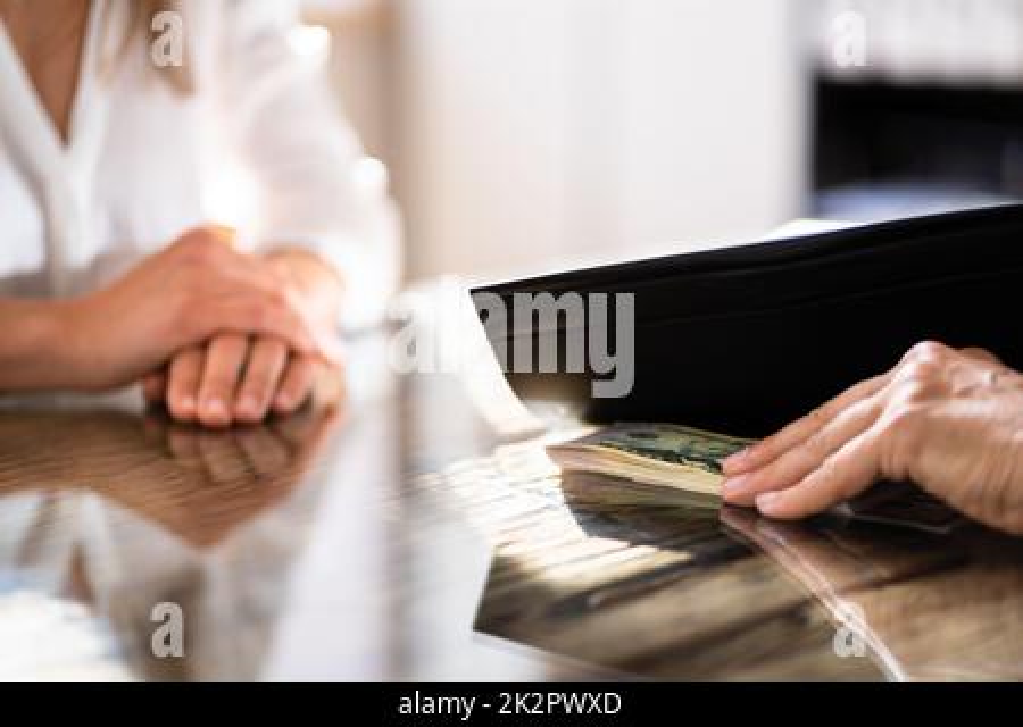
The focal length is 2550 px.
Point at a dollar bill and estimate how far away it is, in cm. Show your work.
Position in the image: (651, 455)
Endpoints: (549, 450), (746, 446)
Size in pixels = √((746 - 549)² + (450 - 446)²) = 197 px
Physical size ≈ 9.5 cm
Distance = focal length · physical size / size in pixels = 2550 · 9.5 / 197 = 123.0 cm
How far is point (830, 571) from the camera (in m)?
1.097
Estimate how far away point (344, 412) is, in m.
1.382
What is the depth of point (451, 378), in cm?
148.6
